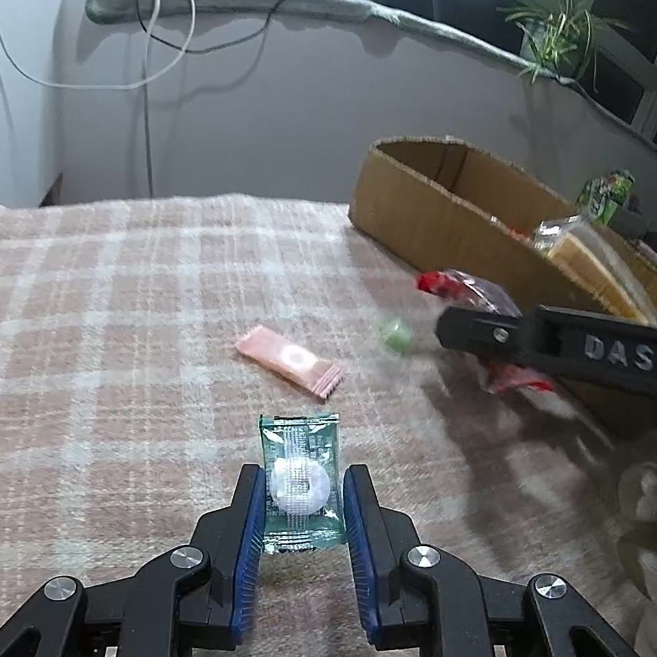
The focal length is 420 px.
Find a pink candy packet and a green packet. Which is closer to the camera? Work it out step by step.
Pink candy packet: at (318, 375), depth: about 18.5 cm
Green packet: at (299, 446), depth: about 12.7 cm
Depths: 12.7 < 18.5
Answer: green packet
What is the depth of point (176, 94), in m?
0.52
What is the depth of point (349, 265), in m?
0.25
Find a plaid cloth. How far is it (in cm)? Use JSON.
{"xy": [48, 403], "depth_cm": 14.8}
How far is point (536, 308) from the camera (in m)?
0.13
